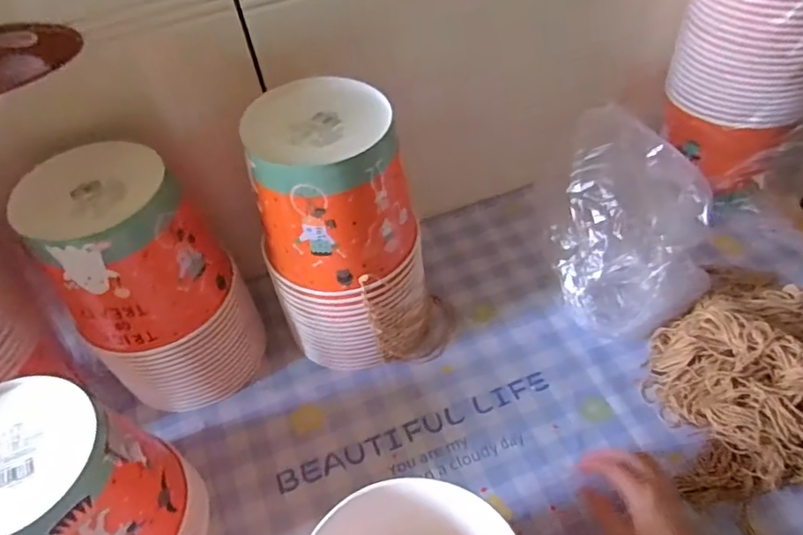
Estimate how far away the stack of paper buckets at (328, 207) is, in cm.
57.2
